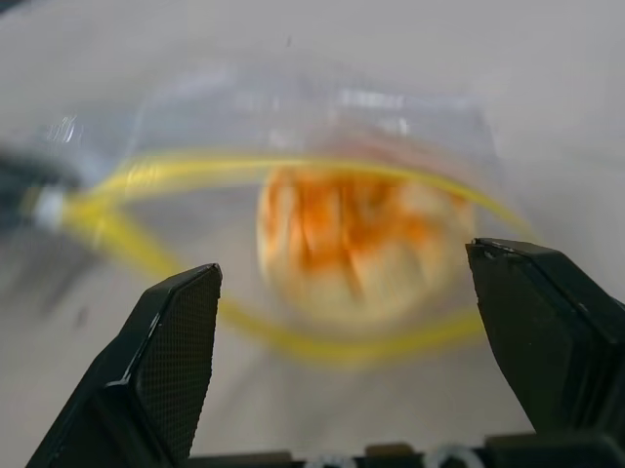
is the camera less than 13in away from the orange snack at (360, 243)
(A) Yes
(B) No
A
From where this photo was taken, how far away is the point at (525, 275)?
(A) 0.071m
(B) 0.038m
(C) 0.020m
A
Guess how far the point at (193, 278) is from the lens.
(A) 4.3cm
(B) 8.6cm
B
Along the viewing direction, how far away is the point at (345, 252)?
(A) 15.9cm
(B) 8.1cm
A
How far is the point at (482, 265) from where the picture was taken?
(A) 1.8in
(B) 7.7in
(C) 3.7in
C
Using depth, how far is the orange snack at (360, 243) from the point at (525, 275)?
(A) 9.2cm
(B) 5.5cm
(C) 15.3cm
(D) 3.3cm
A
